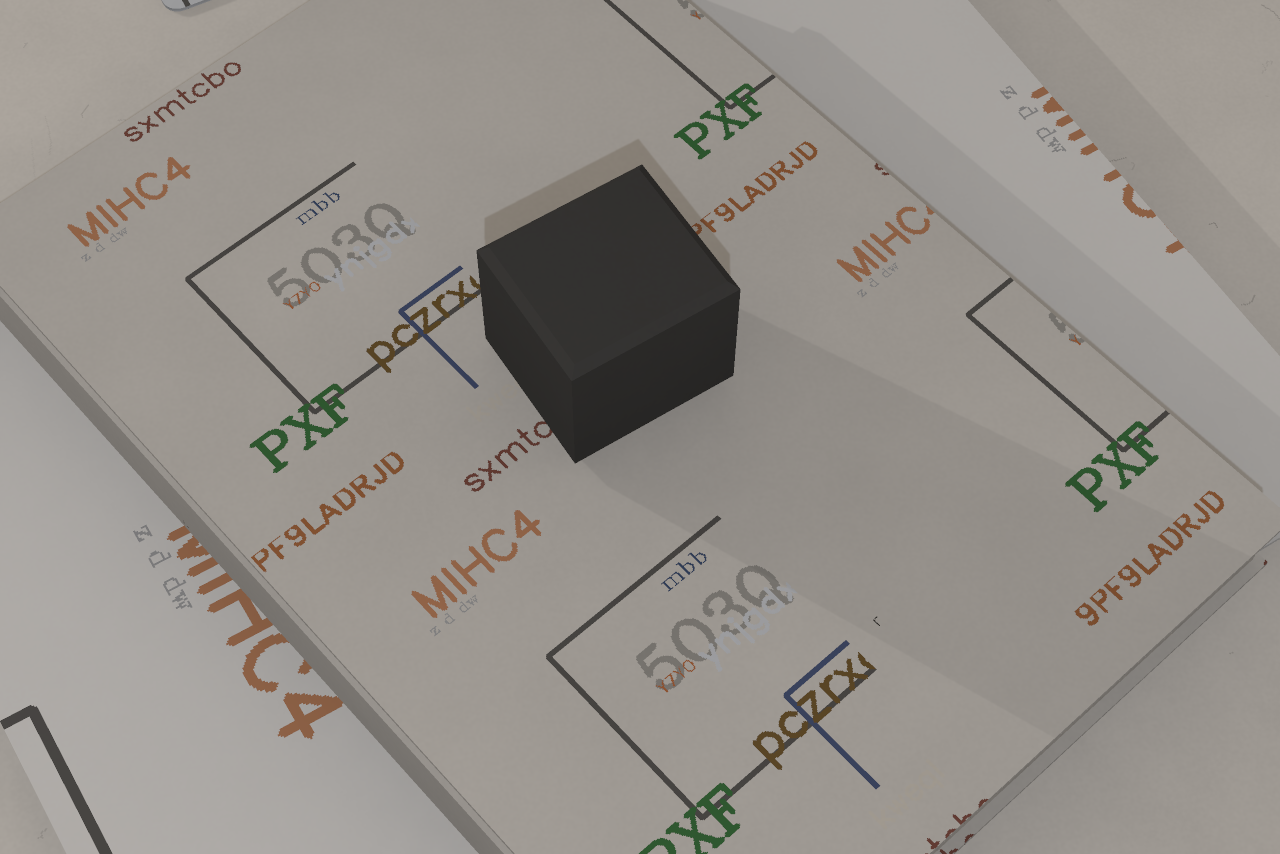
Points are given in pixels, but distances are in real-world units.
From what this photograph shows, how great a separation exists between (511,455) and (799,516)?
4.7cm

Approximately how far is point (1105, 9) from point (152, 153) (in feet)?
0.61

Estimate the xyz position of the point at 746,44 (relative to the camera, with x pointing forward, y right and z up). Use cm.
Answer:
(42.1, 2.0, 7.2)

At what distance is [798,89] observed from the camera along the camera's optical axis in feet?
1.36

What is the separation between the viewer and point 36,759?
350 millimetres

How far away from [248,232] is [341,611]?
0.07 m

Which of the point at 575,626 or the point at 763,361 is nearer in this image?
the point at 575,626

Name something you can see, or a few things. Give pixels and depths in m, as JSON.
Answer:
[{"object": "block", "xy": [609, 312], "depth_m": 0.338}]

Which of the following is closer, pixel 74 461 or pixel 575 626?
pixel 575 626

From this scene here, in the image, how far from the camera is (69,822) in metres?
0.34

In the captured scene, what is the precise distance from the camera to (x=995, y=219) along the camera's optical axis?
1.317ft

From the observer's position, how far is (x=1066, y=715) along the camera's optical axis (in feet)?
1.10

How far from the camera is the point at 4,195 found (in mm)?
415

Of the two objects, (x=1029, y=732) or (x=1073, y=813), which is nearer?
(x=1029, y=732)

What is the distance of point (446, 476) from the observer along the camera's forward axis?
356 mm

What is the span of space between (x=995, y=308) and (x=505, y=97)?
94 mm

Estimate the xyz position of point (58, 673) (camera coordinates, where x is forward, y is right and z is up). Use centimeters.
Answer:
(35.7, -9.3, -3.9)

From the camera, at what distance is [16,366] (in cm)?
38.5
